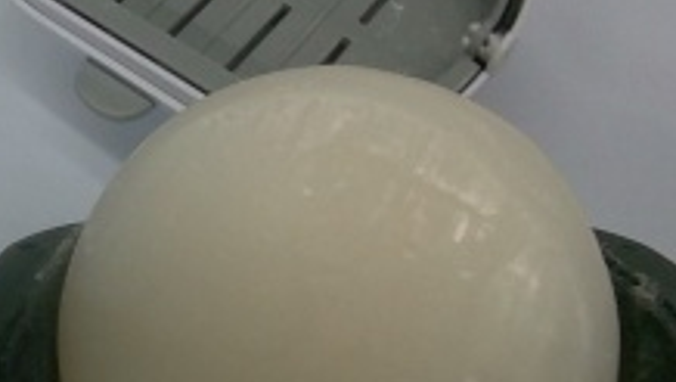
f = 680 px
Q: How far does the camera sit from the surface at [448, 364]? Round it.
A: 7cm.
Q: Can you tell how far the cream soap at [339, 340] is from the camera? Round it.
A: Around 7cm.
Q: Could you estimate how far the surface at [274, 340] is from the camera? Round it.
A: Roughly 7cm.
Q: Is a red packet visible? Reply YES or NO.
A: NO
